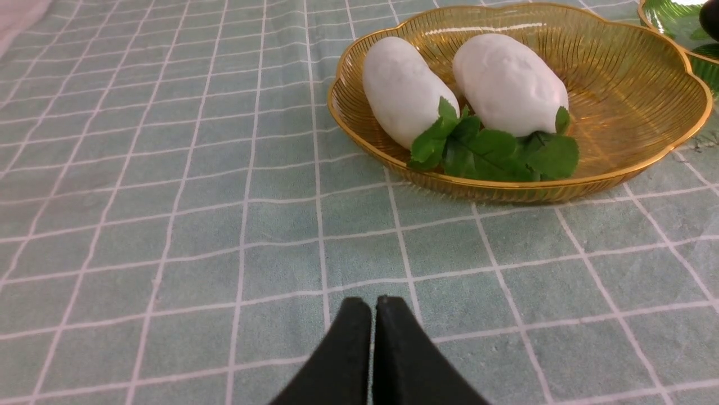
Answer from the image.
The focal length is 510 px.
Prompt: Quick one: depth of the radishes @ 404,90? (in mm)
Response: Along the camera's viewing axis, the radishes @ 404,90 are 327 millimeters out.

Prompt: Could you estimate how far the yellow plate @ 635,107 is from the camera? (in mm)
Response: The photo places the yellow plate @ 635,107 at a depth of 368 millimeters.

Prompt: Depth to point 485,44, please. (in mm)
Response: As far as I can tell, point 485,44 is 362 millimeters from the camera.

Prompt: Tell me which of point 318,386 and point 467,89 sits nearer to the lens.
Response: In the depth comparison of point 318,386 and point 467,89, the closer one is point 318,386.

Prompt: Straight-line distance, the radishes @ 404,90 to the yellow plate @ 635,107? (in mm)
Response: The straight-line distance between the radishes @ 404,90 and the yellow plate @ 635,107 is 175 millimeters.

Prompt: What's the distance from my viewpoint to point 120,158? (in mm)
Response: The depth of point 120,158 is 393 millimeters.

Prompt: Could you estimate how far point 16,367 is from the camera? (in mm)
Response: The camera depth at point 16,367 is 260 millimeters.

